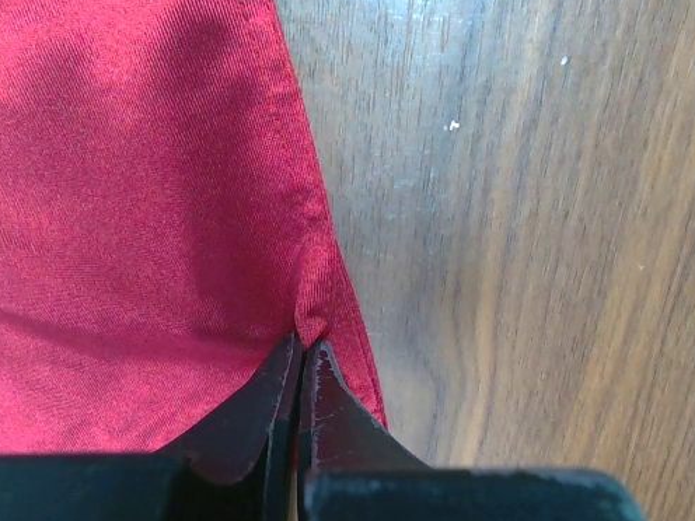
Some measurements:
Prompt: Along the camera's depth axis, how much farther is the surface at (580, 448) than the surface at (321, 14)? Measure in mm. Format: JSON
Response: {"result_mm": 62}

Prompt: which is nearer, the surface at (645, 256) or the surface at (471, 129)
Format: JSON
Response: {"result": "surface at (471, 129)"}

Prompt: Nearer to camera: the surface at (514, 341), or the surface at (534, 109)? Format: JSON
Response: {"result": "surface at (534, 109)"}

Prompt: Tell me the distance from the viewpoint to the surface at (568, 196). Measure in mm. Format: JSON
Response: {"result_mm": 149}

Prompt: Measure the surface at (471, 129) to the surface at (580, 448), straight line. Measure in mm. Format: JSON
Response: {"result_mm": 118}

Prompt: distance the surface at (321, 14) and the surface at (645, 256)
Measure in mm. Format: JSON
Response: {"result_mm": 114}

